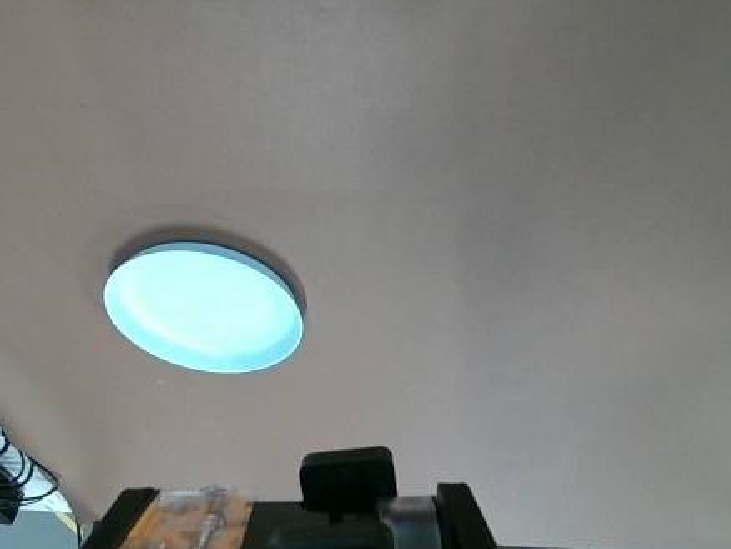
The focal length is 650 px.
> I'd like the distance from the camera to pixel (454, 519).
134 millimetres.
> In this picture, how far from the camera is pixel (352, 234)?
530 millimetres.
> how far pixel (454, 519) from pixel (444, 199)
380 millimetres.
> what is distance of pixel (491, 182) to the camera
481 millimetres.
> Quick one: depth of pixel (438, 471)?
857 millimetres.
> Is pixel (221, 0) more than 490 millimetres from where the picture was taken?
Nope.
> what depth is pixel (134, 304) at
611 millimetres.
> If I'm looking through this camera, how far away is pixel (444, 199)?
496 millimetres.
